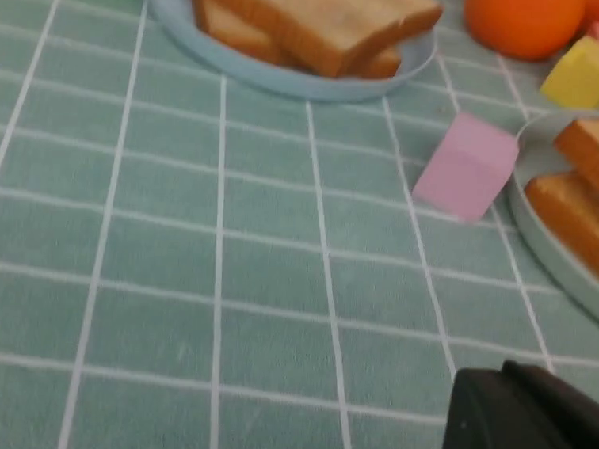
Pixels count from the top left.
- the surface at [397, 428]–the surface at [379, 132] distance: 7 inches
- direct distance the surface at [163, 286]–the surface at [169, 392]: 2 inches
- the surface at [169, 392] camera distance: 9 inches
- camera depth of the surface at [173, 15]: 15 inches
